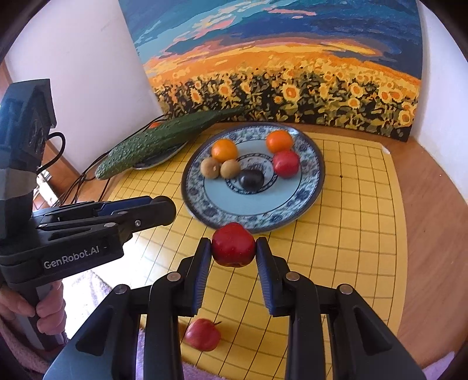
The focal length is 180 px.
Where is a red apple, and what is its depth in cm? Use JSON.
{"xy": [233, 245], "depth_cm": 10.9}
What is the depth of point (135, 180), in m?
0.292
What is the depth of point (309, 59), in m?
0.179
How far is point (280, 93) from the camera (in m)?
0.241
